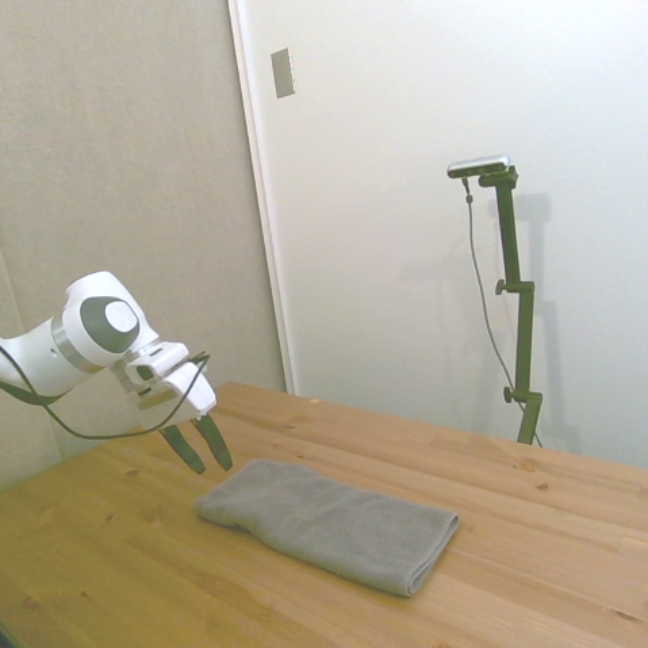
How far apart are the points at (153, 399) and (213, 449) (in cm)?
12.2
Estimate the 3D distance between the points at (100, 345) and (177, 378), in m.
0.12
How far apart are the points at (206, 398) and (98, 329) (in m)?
0.17
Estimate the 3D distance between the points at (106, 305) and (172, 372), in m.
0.13
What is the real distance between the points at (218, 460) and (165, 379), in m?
0.15
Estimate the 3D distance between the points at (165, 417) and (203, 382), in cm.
10.7
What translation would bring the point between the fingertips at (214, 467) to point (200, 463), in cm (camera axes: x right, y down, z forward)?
-2.8, 0.2, 3.1
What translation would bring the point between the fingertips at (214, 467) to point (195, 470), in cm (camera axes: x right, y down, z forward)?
-3.5, 1.0, 2.2
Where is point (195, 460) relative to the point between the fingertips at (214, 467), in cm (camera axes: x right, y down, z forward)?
-3.5, -0.4, 2.6
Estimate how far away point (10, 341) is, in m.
0.70
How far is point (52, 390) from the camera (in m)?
0.71
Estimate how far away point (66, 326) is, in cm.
67.4
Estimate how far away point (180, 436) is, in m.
0.86
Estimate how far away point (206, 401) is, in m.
0.75
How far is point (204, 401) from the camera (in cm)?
75.2
